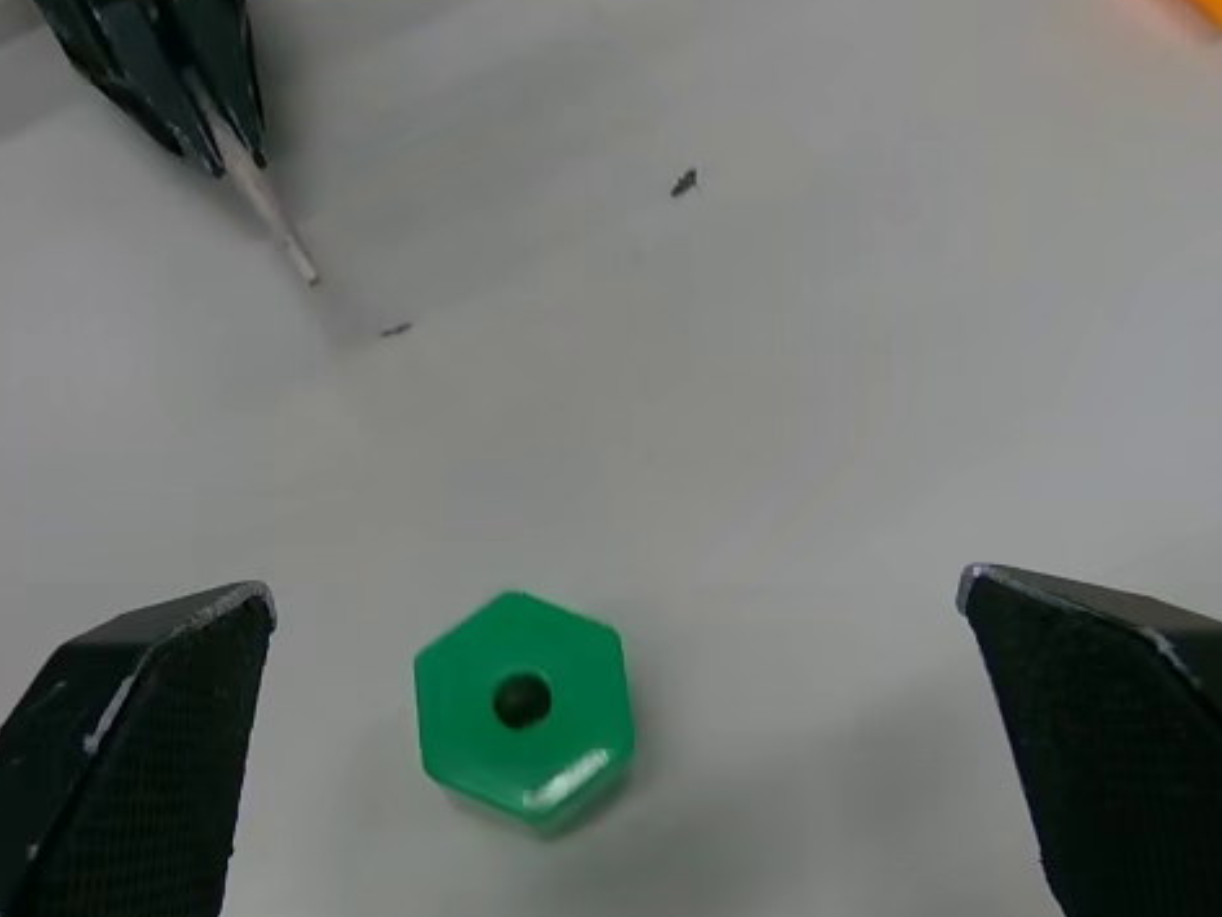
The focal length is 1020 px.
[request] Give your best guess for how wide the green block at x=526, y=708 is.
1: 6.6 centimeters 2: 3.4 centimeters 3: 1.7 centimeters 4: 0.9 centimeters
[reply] 2
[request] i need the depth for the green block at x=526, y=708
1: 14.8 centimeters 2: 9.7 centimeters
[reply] 1
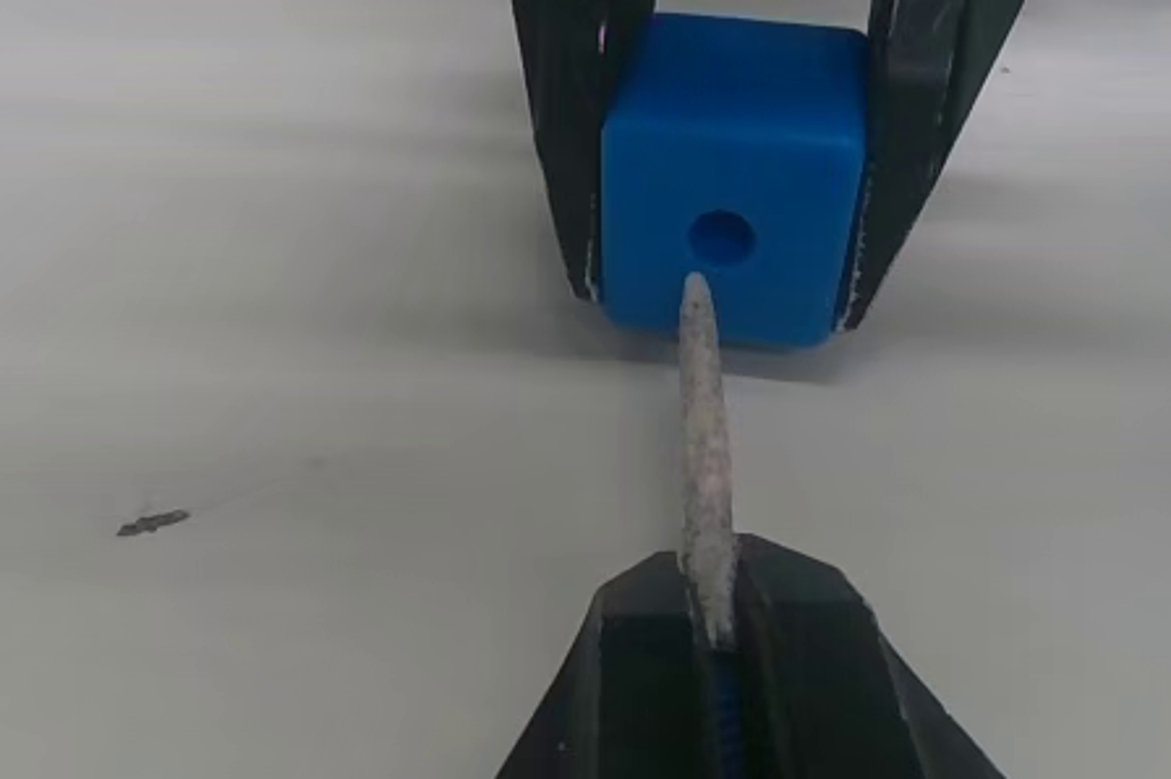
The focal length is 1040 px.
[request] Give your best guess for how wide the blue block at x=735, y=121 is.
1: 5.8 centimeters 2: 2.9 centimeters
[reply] 2
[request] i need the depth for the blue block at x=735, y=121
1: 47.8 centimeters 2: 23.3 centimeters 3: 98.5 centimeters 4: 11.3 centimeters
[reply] 4
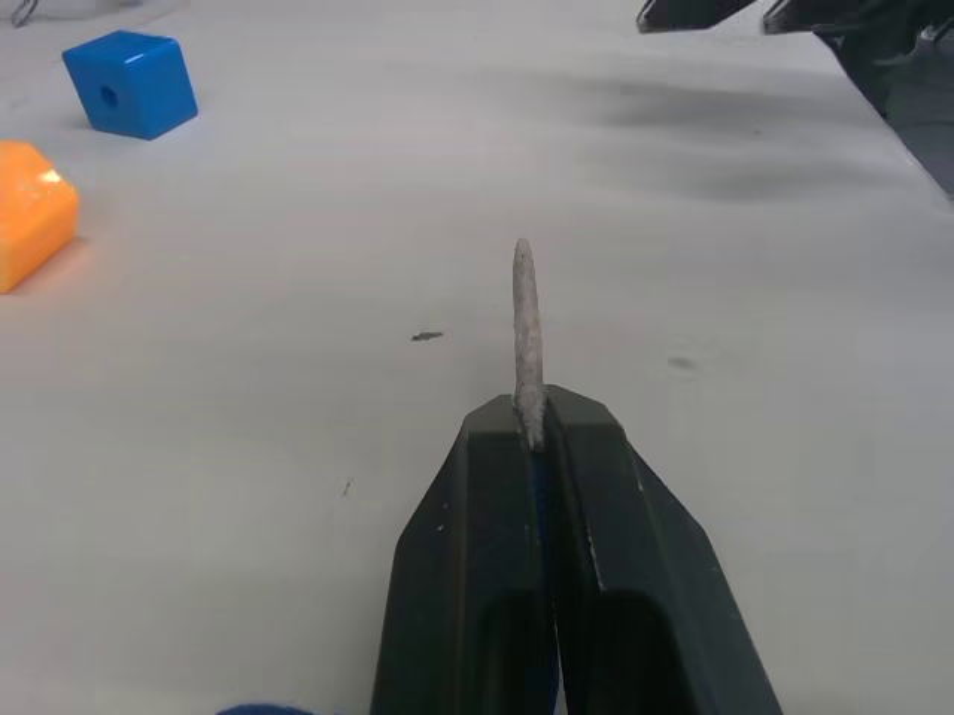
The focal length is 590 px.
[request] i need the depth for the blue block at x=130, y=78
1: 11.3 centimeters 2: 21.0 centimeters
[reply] 2
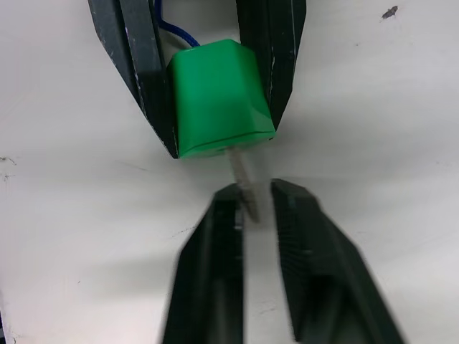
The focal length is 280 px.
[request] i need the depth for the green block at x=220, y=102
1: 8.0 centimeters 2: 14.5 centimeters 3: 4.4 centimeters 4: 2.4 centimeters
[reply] 1
